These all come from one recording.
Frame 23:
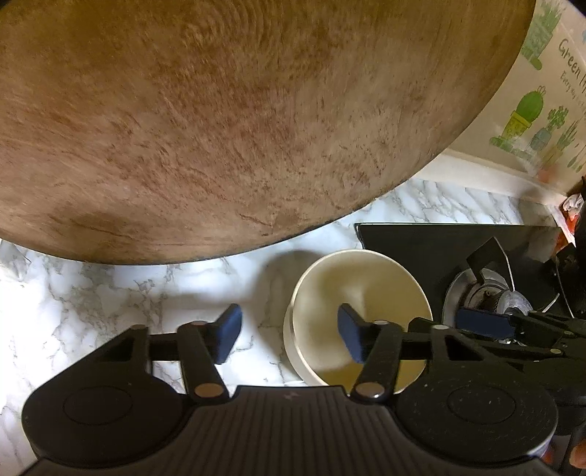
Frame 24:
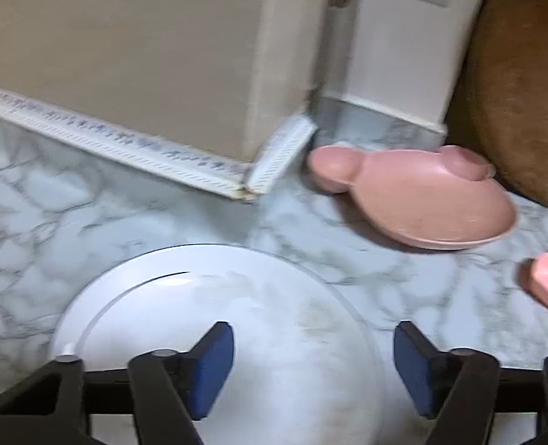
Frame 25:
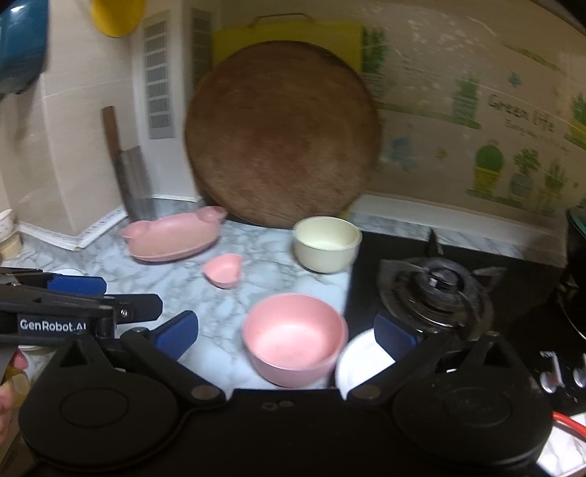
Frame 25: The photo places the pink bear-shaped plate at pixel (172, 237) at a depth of 54 cm.
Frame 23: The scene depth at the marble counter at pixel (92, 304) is 18 cm.
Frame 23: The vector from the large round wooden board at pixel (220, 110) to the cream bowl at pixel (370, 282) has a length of 17 cm.
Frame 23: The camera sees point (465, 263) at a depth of 29 cm.
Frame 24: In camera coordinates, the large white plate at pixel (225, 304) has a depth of 31 cm.
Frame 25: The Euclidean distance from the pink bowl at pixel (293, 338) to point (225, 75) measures 44 cm.
